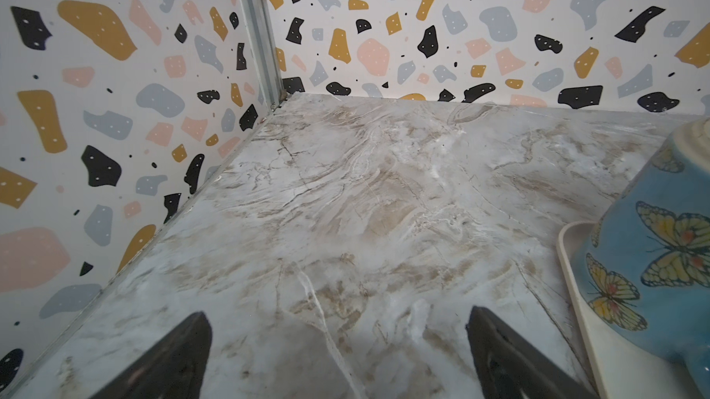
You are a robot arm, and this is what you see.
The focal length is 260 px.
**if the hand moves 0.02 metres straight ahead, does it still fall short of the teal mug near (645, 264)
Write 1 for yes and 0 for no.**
1

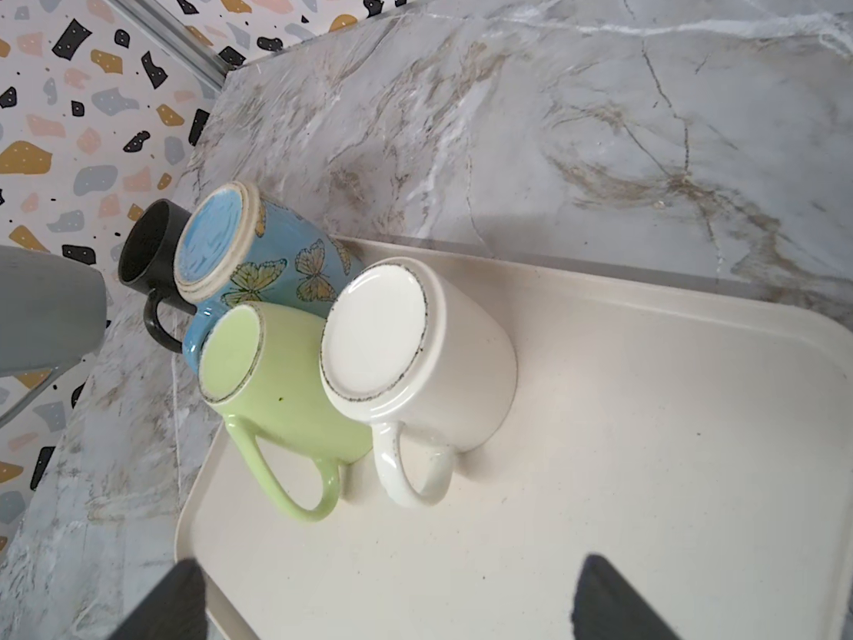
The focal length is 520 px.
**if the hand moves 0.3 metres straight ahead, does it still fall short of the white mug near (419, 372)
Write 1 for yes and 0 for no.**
0

